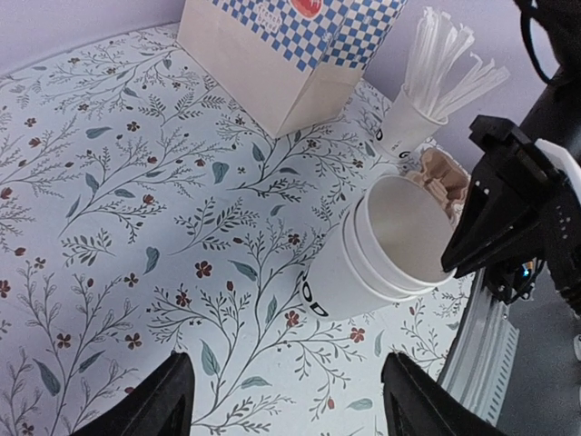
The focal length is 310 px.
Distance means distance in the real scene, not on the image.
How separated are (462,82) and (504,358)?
0.414 meters

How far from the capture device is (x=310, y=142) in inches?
17.11

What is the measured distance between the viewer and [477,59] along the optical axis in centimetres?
34.1

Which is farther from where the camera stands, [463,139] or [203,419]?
[463,139]

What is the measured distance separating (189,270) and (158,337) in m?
0.069

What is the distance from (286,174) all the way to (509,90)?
1.670 feet

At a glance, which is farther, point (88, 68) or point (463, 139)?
point (463, 139)

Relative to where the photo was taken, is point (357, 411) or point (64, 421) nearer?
point (64, 421)

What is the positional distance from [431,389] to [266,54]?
0.386m

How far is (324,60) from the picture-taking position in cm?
35.9

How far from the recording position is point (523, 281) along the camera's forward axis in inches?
17.70

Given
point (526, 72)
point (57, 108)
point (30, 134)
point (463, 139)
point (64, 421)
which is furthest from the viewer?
point (463, 139)

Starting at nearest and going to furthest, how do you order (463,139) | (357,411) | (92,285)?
1. (92,285)
2. (357,411)
3. (463,139)

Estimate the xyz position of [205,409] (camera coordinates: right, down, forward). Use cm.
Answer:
(-6.7, 15.9, 21.2)

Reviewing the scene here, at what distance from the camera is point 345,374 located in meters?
0.270

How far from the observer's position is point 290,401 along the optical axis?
239mm

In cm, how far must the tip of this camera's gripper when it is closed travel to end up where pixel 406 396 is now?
3.9

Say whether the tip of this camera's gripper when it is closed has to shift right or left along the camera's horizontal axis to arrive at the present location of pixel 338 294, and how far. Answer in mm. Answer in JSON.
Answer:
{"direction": "right", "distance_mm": 39}

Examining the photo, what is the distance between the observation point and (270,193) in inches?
14.01

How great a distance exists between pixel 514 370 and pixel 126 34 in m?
0.843

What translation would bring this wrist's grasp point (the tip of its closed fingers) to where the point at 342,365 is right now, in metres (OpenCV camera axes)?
(0.053, 0.097, 0.181)

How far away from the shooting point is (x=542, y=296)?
46.8 centimetres

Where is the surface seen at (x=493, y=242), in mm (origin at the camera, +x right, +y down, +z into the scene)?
(133, 19, 169)

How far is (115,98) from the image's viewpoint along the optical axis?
348 millimetres

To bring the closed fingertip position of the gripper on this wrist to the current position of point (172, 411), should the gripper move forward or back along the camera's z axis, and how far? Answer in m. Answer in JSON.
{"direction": "back", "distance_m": 0.019}

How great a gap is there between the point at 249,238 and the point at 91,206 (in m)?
0.167

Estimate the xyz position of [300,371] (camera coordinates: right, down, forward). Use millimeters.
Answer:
(12, 145, 258)
